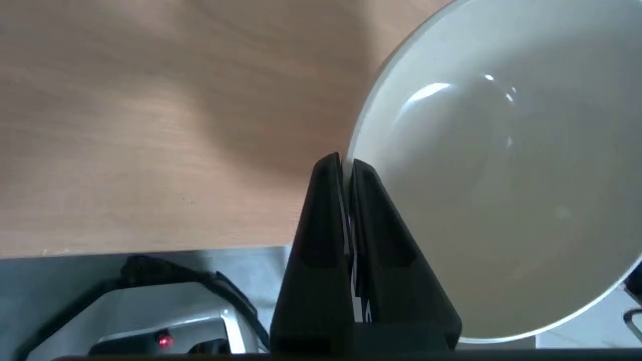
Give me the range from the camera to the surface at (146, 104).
127mm

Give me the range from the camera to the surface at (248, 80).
155mm

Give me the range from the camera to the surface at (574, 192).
181mm

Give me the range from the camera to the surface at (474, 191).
186mm

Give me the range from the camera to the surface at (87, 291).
727mm

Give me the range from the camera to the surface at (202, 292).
710mm

